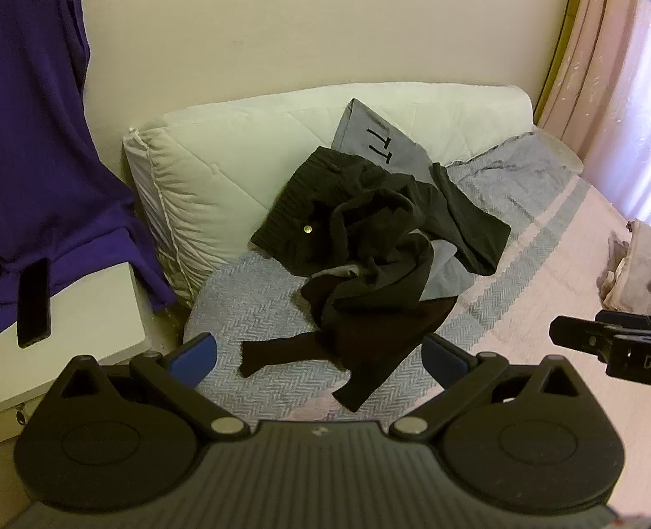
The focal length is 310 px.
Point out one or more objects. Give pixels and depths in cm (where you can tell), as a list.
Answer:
- grey herringbone blanket [252,296]: 53.3 cm
- grey garment [382,141]: 59.7 cm
- white bedside cabinet [76,313]

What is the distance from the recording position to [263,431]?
61 millimetres

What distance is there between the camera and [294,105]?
0.506 meters

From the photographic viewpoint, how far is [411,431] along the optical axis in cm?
6.0

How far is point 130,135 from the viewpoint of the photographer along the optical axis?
46.4 cm

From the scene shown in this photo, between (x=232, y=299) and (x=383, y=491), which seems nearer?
(x=383, y=491)

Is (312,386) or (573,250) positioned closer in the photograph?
(312,386)

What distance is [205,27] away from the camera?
0.405 m

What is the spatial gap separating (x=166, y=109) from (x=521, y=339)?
33.44 inches

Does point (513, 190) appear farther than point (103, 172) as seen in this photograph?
Yes

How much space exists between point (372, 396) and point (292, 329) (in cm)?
16.6

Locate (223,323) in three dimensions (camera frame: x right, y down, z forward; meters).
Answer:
(-0.170, 0.098, 0.500)

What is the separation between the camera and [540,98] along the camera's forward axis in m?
1.120

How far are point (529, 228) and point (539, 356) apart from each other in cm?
37.5

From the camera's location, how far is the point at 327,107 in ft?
1.726

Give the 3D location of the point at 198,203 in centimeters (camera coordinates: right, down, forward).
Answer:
(-21.7, -10.5, 49.8)

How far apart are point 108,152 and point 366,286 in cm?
53.6

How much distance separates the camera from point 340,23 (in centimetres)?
52.1
